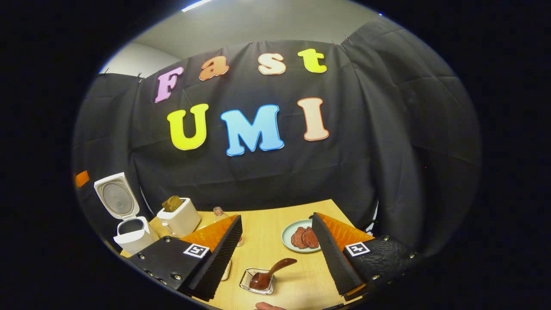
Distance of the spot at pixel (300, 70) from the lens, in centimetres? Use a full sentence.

Looking through the camera, the spot at pixel (300, 70) is about 75.4 centimetres away.

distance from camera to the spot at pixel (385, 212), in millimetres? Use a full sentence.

The estimated depth of the spot at pixel (385, 212) from the camera is 570 millimetres.

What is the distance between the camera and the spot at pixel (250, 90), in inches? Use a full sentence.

Looking through the camera, the spot at pixel (250, 90) is about 29.6 inches away.

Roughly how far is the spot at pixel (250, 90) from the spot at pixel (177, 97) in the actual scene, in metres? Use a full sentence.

Measured in 3D, the distance from the spot at pixel (250, 90) to the spot at pixel (177, 97) is 0.543 metres.

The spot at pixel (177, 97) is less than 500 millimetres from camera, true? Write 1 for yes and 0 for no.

0

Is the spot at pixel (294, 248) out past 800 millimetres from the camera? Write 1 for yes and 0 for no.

0

